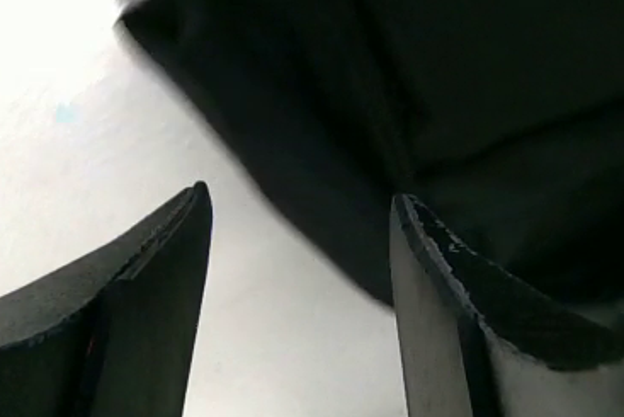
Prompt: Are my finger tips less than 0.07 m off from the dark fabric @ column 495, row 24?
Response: no

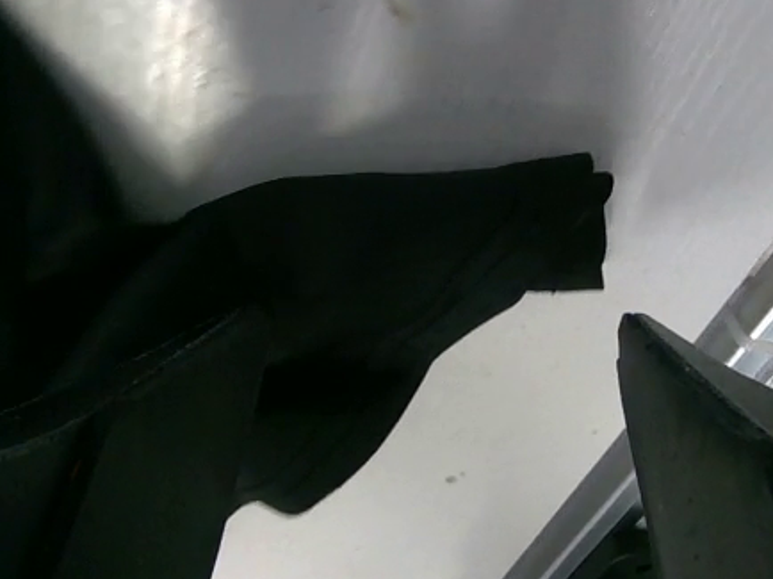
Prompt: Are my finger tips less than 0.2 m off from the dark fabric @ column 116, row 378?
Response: yes

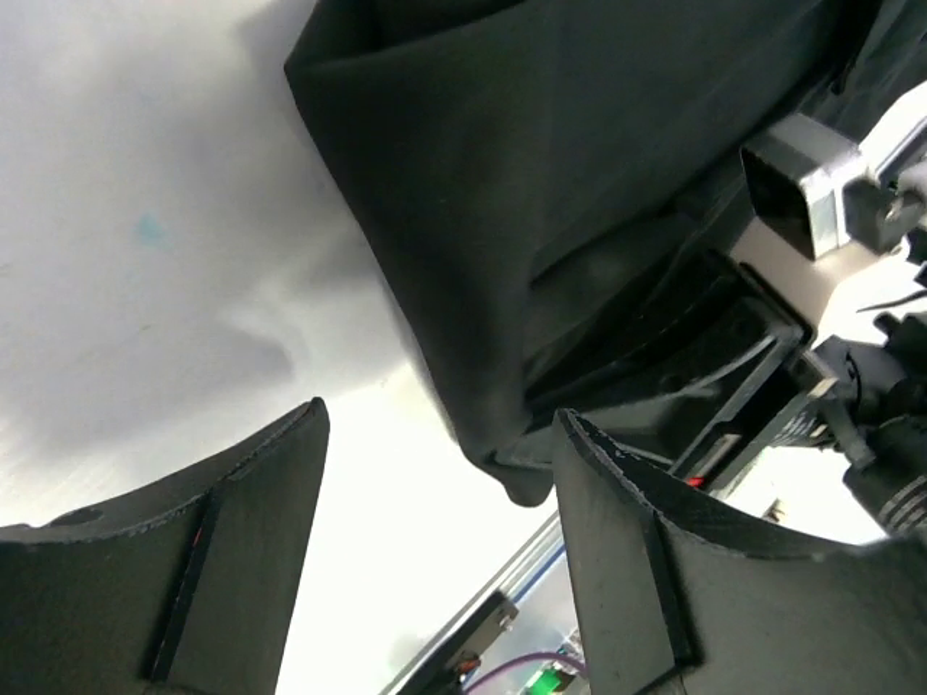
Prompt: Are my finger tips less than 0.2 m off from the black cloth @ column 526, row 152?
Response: yes

